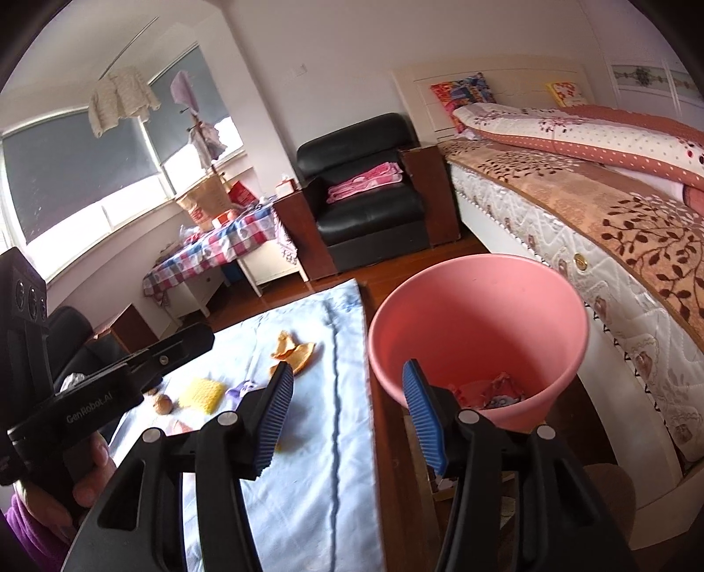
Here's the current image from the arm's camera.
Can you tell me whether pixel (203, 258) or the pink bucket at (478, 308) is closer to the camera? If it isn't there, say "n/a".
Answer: the pink bucket at (478, 308)
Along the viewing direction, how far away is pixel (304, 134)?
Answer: approximately 1722 millimeters
